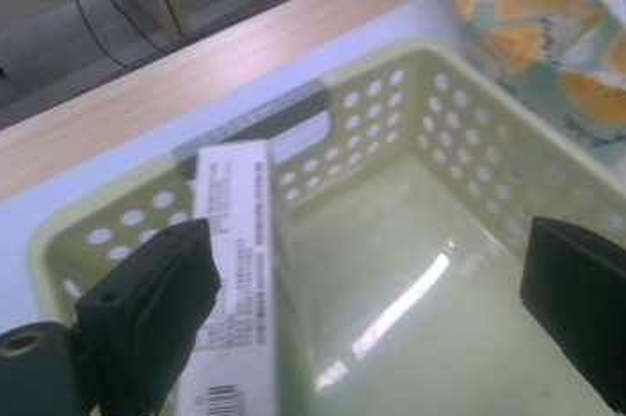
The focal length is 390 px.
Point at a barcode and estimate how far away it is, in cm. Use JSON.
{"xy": [221, 395], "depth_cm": 10.9}
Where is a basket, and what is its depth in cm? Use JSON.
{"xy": [409, 104], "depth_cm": 23.0}
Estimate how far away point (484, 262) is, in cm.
22.5
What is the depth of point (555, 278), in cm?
8.3
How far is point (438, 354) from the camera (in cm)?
20.1
